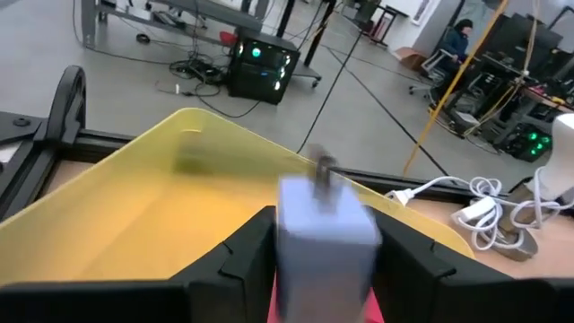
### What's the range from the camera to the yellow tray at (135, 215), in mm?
roughly 212mm

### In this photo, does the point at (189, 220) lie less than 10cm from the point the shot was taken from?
no

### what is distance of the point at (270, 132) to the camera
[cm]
roughly 207.9cm

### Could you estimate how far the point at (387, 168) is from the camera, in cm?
roughly 233.4cm

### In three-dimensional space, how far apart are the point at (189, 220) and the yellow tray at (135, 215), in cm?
roughly 3.9cm

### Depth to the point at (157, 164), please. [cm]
roughly 22.1cm

